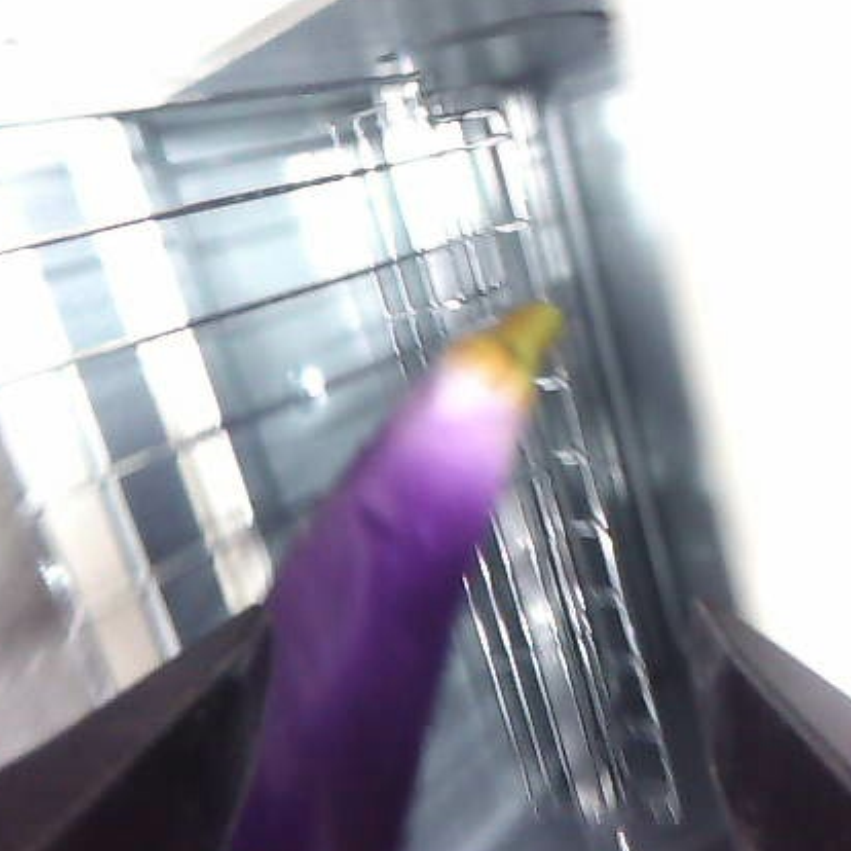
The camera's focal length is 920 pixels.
To be level with the rack located at 586,601, the gripper must still advance 0.175 metres.
Aligning the TCP with the rack located at 586,601 requires a shift to the right.
Straight-line range from the fingertips to the eggplant located at 391,601: 0.059 metres.
